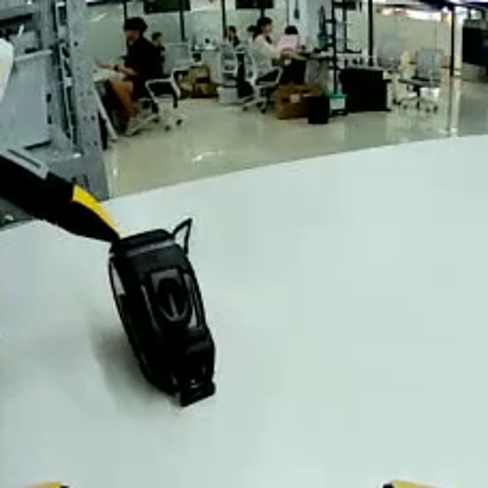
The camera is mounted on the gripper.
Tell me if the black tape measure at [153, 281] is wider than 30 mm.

yep

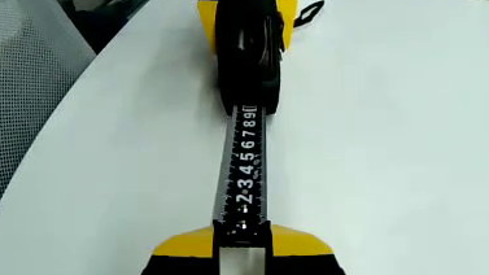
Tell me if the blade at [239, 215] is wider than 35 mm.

nope

